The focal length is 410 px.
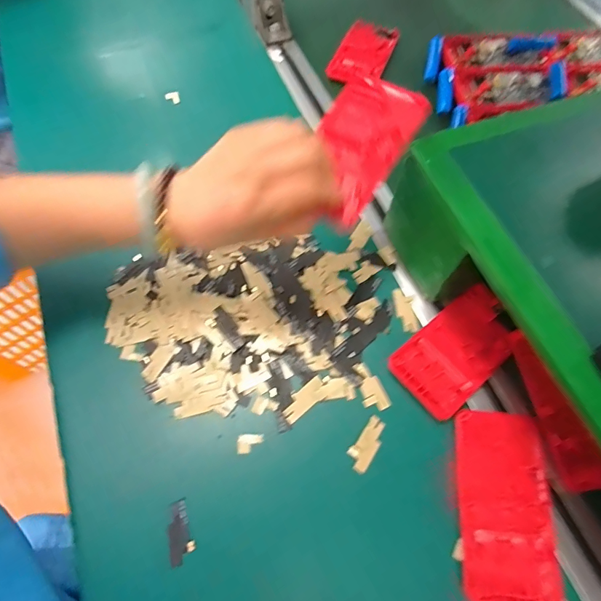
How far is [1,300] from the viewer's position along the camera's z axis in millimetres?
790

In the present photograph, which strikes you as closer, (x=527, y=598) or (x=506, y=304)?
(x=527, y=598)

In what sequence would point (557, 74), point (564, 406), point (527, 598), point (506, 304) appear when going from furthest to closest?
1. point (557, 74)
2. point (506, 304)
3. point (564, 406)
4. point (527, 598)

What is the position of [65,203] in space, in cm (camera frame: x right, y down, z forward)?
(-15.8, -6.5, 27.4)

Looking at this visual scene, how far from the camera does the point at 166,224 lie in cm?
27.5

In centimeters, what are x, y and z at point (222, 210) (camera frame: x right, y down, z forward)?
(-4.7, -5.4, 24.4)

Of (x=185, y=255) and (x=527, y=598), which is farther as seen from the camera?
(x=185, y=255)

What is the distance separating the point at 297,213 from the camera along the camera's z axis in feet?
0.85

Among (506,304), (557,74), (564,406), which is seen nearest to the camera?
(564,406)

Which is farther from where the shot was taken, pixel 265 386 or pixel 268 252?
pixel 268 252

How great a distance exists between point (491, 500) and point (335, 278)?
20.7cm

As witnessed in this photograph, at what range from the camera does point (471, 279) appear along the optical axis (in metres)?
0.36

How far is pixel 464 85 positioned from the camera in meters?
0.46

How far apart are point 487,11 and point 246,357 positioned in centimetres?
66.2

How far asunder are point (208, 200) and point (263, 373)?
0.478ft

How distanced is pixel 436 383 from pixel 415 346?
0.03 m

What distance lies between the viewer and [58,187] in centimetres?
27.5

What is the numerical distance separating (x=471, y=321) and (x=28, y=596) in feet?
1.18

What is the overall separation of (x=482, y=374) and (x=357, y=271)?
13.5 cm

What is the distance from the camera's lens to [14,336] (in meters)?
0.88

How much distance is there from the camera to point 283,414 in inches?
12.44

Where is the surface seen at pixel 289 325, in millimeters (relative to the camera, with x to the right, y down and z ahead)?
(-9, 21, 343)

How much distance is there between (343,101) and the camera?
298 mm
